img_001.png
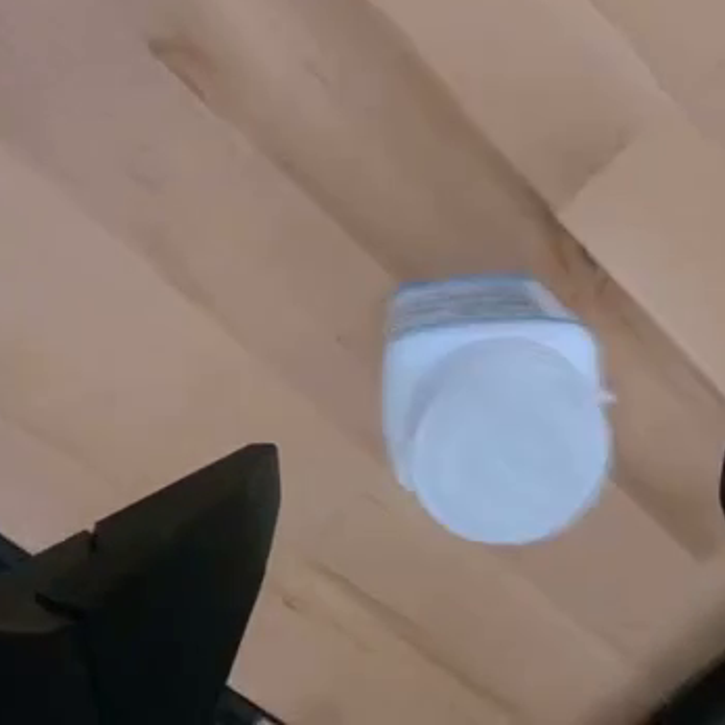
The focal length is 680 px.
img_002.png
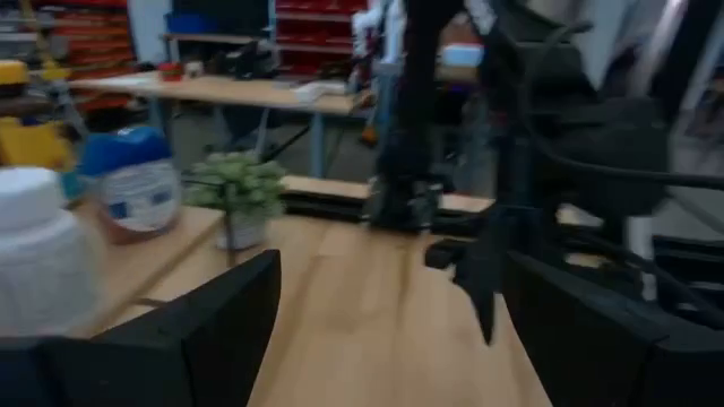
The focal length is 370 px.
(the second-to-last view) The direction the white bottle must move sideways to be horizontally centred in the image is left.
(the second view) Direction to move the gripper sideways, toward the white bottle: left.
